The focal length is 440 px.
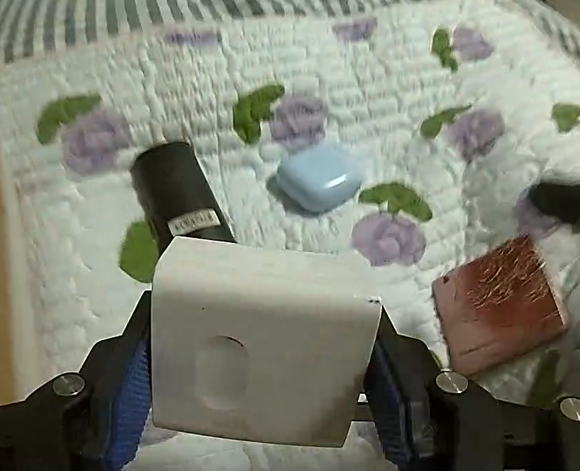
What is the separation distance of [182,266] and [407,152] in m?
0.259

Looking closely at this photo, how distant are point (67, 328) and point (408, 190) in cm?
23.1

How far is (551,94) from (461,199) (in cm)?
14.0

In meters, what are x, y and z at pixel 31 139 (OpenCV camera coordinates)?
(-0.178, -0.063, 0.258)

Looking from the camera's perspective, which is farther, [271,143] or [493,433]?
[271,143]

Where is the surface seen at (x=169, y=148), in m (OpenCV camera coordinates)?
(-0.079, -0.056, 0.273)

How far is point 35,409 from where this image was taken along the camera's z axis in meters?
0.066

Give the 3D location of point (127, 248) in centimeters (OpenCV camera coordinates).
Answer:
(-9.5, 0.9, 24.6)

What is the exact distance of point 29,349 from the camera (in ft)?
0.570

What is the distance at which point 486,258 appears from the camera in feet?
0.803

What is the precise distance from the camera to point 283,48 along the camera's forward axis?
12.34 inches

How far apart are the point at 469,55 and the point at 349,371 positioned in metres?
0.361

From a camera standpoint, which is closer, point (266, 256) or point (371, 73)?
point (266, 256)

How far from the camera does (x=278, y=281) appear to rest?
91 millimetres

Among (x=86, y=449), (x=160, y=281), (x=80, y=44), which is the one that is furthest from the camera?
(x=80, y=44)

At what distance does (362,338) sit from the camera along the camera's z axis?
93 mm

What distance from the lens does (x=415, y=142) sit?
0.315m

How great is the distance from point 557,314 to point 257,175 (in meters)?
0.214

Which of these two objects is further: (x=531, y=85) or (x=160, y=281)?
(x=531, y=85)

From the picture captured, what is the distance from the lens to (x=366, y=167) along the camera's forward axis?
0.312m

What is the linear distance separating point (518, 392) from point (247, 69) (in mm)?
278

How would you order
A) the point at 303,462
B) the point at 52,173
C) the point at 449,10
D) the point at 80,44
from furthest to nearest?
the point at 449,10 → the point at 80,44 → the point at 52,173 → the point at 303,462

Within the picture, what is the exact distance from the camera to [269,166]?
0.306 meters
